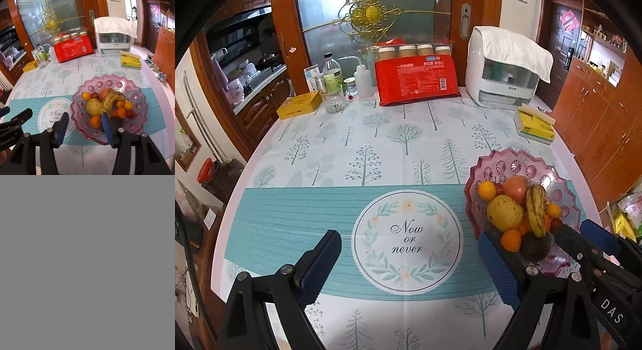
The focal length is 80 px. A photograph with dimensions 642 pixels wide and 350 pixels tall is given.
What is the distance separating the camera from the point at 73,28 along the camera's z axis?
0.607m

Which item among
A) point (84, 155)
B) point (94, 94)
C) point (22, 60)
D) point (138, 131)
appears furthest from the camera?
point (22, 60)

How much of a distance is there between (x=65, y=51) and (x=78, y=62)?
13.8cm

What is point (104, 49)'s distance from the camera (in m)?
0.550

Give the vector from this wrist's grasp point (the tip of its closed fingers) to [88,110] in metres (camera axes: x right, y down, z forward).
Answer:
(0.005, 0.036, 0.150)

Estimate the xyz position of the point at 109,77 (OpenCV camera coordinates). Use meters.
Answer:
(0.099, -0.046, 0.352)

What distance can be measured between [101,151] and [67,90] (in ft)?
1.075

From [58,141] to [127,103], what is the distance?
26.2 cm

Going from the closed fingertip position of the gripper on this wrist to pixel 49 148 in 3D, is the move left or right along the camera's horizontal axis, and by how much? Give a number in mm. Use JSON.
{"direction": "left", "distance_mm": 28}

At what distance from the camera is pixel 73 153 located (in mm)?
221

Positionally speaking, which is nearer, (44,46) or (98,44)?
(98,44)

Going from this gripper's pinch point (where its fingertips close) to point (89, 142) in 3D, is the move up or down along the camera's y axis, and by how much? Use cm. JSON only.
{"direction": "down", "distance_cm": 15.2}

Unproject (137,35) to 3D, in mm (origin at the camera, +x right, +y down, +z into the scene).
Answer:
(1933, -2059, 2286)

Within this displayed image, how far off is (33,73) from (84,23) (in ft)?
2.090

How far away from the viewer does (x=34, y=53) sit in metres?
0.692

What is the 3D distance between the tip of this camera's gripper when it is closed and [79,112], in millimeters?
160

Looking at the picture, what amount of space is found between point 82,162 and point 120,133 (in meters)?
0.252

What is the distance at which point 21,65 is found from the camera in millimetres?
1287

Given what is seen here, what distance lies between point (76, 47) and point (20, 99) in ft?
1.840

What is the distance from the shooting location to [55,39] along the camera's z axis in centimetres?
52.1

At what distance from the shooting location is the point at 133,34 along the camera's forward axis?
16.20 inches

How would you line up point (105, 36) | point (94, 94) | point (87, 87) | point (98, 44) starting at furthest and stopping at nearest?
point (98, 44)
point (105, 36)
point (87, 87)
point (94, 94)

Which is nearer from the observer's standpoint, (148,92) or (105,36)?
(148,92)

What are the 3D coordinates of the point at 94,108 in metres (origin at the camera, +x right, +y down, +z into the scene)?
(0.023, 0.068, 0.264)

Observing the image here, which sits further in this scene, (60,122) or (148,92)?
(148,92)

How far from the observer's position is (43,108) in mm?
367

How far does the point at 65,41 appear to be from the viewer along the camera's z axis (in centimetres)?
53.2
